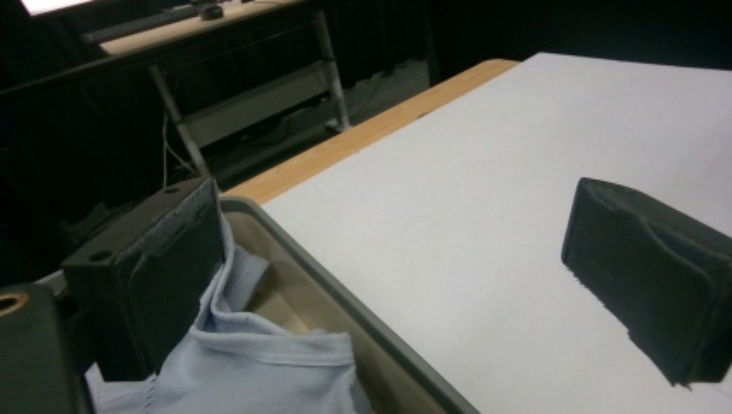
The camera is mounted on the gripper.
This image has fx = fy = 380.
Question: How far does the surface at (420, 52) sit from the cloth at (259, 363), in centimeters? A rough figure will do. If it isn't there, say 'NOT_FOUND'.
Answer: Approximately 268 cm

